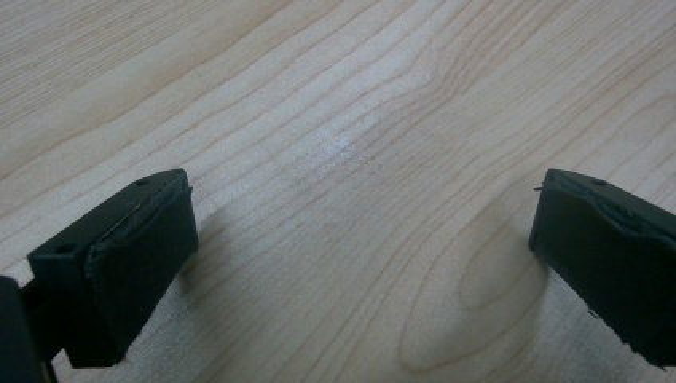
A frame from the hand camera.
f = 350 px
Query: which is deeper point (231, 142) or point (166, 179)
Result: point (231, 142)
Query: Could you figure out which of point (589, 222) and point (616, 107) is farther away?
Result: point (616, 107)
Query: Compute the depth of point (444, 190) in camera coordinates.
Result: 4.1 inches
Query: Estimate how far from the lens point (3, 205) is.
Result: 3.9 inches
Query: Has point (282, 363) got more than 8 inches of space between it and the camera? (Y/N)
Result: N
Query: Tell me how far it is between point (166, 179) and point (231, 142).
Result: 1.3 inches
